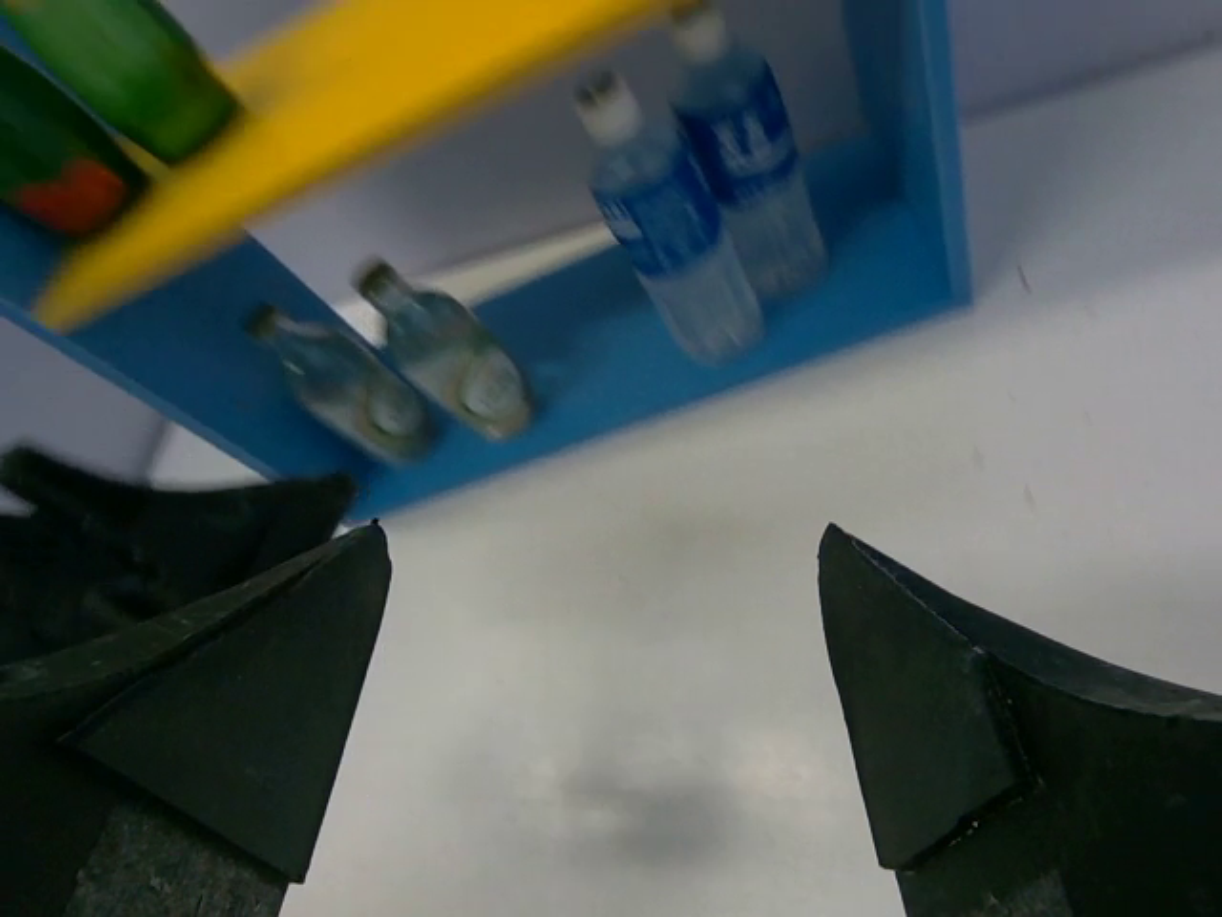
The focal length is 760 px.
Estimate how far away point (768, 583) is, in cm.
45.4
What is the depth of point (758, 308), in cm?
52.9
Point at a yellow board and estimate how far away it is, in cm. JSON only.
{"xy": [367, 75], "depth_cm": 39.4}
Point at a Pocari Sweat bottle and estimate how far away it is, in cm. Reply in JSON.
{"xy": [652, 191], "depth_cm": 41.6}
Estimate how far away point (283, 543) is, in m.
0.274
